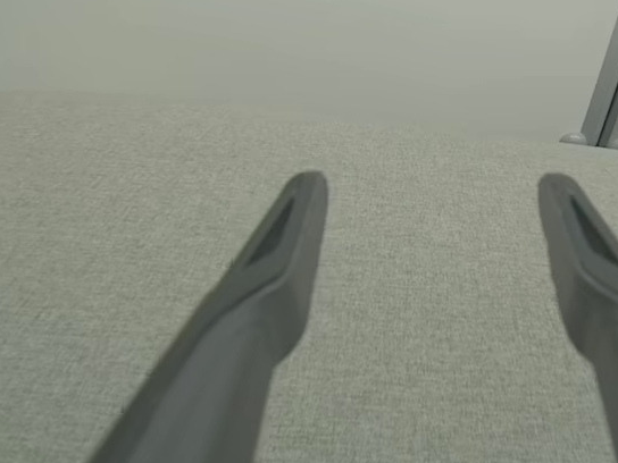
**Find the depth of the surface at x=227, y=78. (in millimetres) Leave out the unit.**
766

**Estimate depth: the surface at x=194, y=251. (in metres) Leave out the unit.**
0.305

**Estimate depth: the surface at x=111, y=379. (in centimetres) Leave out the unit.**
24.8

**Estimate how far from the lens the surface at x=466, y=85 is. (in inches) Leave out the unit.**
27.4

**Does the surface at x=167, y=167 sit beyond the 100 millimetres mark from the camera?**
yes

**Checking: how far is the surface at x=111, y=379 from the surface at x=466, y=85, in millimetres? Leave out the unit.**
582

